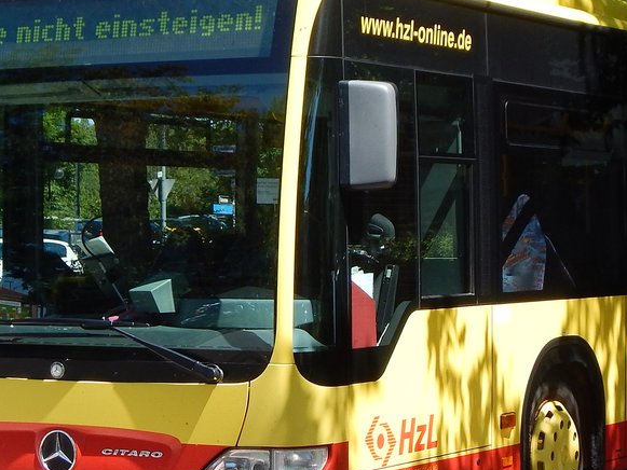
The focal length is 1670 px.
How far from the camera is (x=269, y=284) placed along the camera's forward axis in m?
6.99

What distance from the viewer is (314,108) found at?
7.07 meters

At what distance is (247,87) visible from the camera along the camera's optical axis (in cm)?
714

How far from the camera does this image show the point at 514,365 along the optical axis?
8.40 m

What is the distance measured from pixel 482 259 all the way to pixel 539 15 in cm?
148

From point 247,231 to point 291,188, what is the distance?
10.6 inches

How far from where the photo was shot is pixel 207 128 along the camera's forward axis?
283 inches

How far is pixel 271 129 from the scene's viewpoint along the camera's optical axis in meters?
7.06

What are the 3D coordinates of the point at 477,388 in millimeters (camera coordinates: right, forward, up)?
(794, 8089, -744)

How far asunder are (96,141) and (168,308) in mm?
836

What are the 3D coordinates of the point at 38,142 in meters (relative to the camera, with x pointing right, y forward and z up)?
(-1.24, 7.59, 0.42)

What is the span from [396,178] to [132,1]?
141 centimetres

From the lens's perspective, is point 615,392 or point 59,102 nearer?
point 59,102

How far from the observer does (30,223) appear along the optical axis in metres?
7.54

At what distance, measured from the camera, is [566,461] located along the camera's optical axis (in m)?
8.95

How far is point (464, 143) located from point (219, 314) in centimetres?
171

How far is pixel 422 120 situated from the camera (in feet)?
25.7

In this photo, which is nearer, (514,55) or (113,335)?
(113,335)

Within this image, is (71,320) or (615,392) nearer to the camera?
(71,320)

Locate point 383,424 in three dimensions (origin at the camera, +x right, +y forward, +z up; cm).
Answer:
(31, 739, -84)

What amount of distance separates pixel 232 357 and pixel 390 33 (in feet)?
5.53
